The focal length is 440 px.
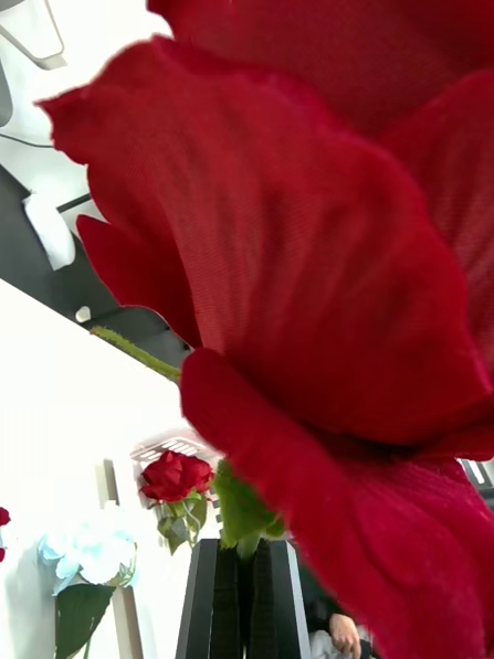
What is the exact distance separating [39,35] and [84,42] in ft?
0.460

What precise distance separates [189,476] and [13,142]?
6.151 ft

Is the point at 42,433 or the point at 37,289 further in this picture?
the point at 37,289

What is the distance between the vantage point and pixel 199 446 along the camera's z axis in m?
0.734

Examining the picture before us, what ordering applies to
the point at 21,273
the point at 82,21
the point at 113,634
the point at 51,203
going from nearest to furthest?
the point at 113,634, the point at 82,21, the point at 21,273, the point at 51,203

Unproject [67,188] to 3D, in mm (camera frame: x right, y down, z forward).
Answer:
(-903, -714, 2184)

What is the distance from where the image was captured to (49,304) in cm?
202.4

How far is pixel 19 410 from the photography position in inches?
18.72

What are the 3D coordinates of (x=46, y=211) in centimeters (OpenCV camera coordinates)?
(-98.4, -58.2, 212.8)

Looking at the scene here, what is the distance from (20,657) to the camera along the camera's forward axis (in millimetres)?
360

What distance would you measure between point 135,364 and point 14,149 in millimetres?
1609

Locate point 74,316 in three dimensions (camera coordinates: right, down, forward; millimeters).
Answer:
(-883, -67, 2215)

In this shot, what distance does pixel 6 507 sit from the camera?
1.332 feet

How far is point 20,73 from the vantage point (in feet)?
5.205

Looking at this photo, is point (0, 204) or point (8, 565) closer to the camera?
point (8, 565)

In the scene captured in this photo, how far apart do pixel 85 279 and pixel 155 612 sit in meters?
2.202

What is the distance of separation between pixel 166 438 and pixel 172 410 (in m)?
0.305

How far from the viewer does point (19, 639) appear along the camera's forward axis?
1.197 feet

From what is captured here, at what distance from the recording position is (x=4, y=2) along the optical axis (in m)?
1.220

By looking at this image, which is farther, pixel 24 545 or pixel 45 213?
pixel 45 213

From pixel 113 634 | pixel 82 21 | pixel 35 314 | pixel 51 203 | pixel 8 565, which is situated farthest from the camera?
pixel 51 203

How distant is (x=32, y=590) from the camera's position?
39.9cm

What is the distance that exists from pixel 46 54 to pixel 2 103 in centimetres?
27.4
